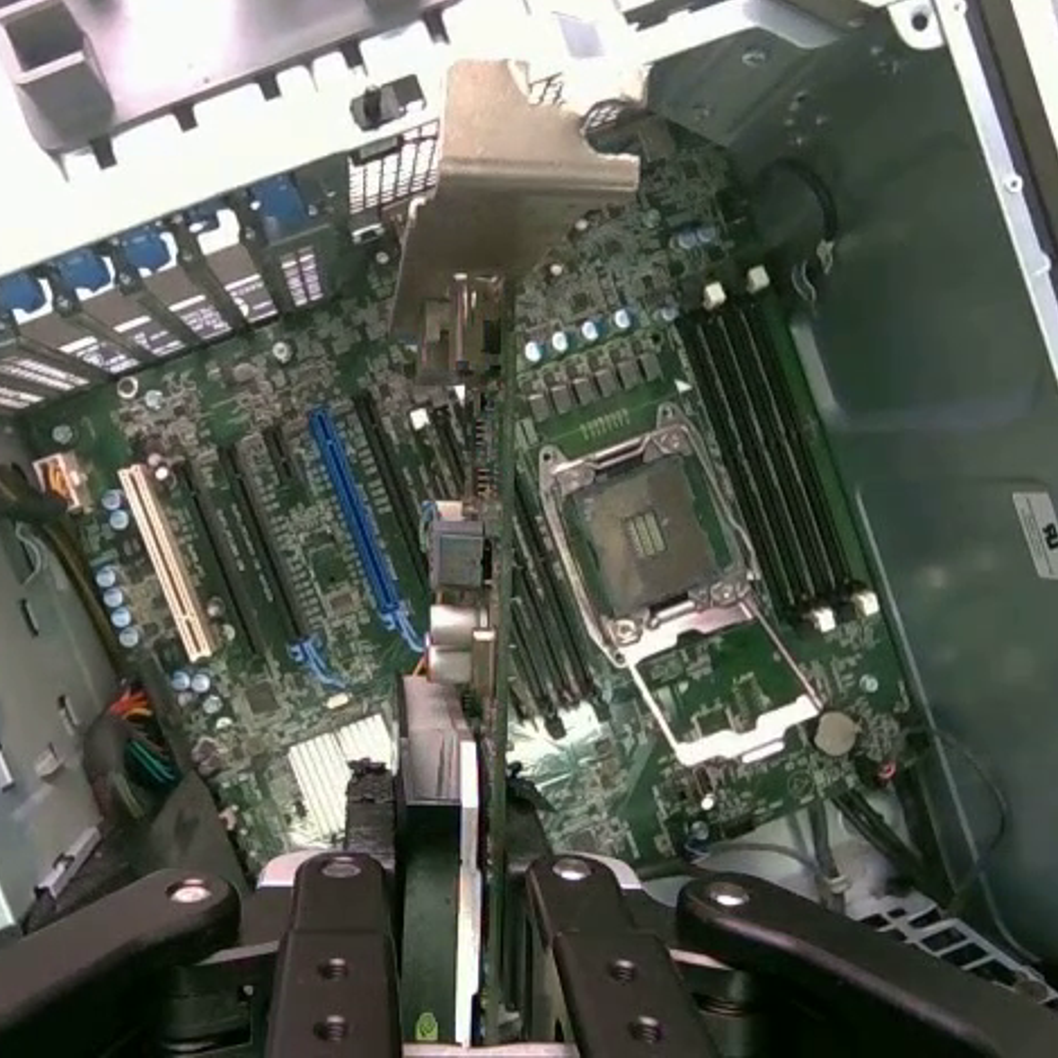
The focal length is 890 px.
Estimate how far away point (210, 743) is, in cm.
38.5
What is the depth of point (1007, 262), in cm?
24.7
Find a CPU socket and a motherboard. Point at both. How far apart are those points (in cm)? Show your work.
CPU socket: pixel (657, 560), depth ≈ 38.8 cm
Motherboard: pixel (251, 483), depth ≈ 38.0 cm
Gap across the image ≈ 17.9 cm
Depth gap = 38.8 - 38.0 = 0.8 cm
Straight-line distance = sqrt(gap across the image^2 + depth gap^2) = sqrt(17.9^2 + 0.8^2) = 17.9 cm
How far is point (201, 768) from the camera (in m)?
0.377
